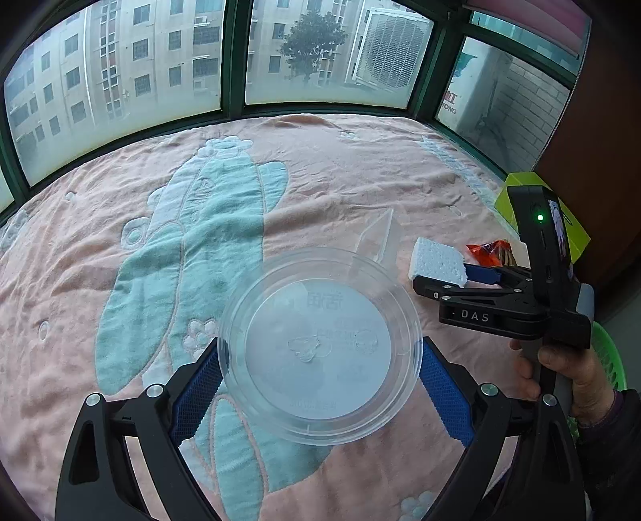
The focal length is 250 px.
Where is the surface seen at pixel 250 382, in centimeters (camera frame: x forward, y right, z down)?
(11.2, -3.5, 5.5)

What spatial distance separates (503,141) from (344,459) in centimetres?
137.1

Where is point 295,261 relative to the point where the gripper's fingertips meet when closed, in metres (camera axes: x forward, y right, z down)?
(0.006, -0.013, -0.041)

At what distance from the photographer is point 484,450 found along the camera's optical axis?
4.3cm

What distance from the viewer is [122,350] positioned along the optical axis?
0.161 m

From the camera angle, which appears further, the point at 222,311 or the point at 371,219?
the point at 371,219

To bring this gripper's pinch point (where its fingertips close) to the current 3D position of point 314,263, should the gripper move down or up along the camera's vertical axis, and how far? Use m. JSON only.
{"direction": "up", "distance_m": 0.040}

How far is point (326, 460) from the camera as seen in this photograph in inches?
5.60

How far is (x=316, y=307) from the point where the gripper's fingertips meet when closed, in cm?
1.6

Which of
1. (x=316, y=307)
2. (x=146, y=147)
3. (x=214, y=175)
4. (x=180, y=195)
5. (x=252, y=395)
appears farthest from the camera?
(x=146, y=147)

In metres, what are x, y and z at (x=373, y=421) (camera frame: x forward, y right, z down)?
(0.109, 0.028, 0.077)

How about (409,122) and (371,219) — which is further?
(409,122)

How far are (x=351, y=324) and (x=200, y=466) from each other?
155 mm

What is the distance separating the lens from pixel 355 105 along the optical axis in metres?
0.600

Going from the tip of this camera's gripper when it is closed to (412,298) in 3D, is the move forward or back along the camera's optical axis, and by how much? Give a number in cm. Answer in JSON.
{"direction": "forward", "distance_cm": 10.8}

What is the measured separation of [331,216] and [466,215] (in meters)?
0.244

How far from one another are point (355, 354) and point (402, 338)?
27 millimetres

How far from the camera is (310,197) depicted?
310 millimetres

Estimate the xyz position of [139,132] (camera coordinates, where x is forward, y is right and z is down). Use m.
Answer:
(0.375, -0.405, -0.315)

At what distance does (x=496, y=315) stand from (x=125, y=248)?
35.9 cm

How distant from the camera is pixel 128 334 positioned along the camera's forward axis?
0.170 meters

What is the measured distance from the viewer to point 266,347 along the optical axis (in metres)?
0.123

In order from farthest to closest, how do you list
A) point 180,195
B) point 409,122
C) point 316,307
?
1. point 409,122
2. point 180,195
3. point 316,307

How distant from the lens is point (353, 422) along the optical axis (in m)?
0.111

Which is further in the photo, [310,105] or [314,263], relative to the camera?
[310,105]

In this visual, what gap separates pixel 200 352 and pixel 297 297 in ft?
0.357

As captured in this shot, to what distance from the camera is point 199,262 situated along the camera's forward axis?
0.227 meters
